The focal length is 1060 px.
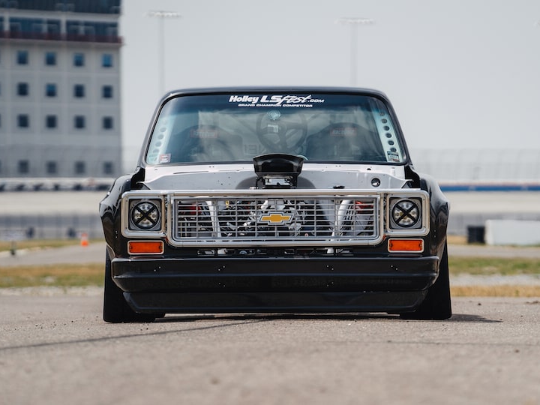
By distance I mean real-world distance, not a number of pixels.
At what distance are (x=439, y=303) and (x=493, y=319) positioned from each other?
3.97 ft

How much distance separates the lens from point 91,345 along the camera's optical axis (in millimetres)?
6230

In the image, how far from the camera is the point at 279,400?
4.39m

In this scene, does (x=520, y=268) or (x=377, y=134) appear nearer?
(x=377, y=134)

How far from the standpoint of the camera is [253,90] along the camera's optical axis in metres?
8.66

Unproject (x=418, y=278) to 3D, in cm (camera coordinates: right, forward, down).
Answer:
(102, 730, 52)

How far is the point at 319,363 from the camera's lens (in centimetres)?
534

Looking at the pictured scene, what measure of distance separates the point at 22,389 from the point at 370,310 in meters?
3.13

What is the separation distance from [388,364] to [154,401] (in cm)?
138

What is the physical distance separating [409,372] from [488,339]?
161 centimetres

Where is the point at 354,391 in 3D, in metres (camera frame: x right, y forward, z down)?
(0.37, 4.60, 0.82)

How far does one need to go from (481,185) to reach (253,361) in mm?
60103

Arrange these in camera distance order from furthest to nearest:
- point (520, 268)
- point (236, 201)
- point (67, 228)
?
point (67, 228), point (520, 268), point (236, 201)

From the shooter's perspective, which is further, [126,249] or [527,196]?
[527,196]

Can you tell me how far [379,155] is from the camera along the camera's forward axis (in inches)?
326

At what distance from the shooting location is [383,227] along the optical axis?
7.30 meters

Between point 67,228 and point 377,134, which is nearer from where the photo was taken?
point 377,134

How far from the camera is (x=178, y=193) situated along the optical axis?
24.1 ft

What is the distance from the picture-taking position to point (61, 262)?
31.3 meters

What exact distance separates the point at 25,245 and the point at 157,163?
40688 millimetres

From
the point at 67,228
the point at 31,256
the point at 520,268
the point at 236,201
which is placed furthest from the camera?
the point at 67,228

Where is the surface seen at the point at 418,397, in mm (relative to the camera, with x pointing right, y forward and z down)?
(621, 4455, 816)

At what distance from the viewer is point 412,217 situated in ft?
24.1
